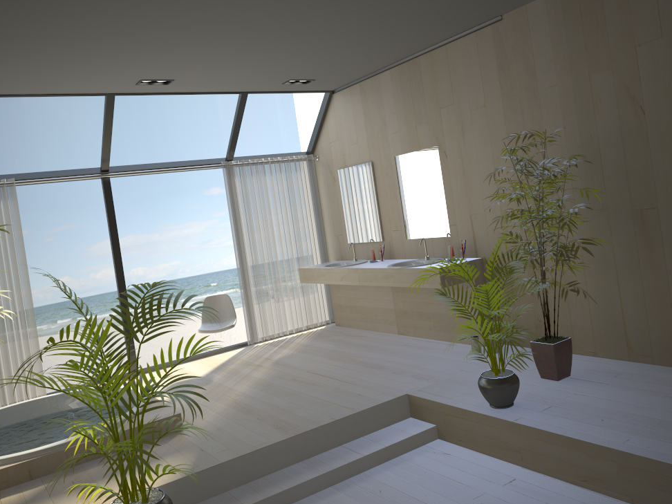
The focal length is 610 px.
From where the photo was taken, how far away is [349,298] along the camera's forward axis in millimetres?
7126

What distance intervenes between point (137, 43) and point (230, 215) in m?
2.80

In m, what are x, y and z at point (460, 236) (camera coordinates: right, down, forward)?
(1.15, -0.14, 5.66)

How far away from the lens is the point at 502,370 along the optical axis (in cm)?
395

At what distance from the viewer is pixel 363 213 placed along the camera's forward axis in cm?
683

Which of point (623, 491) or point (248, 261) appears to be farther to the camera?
point (248, 261)

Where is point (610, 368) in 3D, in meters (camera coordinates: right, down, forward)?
(1.94, 0.82, 4.35)

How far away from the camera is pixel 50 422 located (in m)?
5.04

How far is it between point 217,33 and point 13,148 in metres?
12.8

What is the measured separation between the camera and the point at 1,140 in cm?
1480

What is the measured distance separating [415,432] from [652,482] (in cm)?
156

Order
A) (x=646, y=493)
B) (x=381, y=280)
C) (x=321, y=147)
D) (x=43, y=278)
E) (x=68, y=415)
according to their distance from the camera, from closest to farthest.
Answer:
(x=646, y=493) < (x=68, y=415) < (x=381, y=280) < (x=321, y=147) < (x=43, y=278)

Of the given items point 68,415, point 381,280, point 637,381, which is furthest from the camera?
point 381,280

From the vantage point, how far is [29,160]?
1512 centimetres

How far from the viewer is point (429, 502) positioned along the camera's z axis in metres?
3.40

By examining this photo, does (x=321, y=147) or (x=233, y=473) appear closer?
(x=233, y=473)

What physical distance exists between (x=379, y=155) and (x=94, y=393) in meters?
4.44

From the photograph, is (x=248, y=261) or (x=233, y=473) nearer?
(x=233, y=473)

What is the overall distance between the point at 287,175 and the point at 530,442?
456cm

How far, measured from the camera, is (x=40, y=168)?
1525cm

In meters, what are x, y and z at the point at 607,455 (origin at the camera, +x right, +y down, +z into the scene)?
(1.37, 1.03, 3.15)

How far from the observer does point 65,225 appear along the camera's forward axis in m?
15.5

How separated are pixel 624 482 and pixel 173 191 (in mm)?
15000
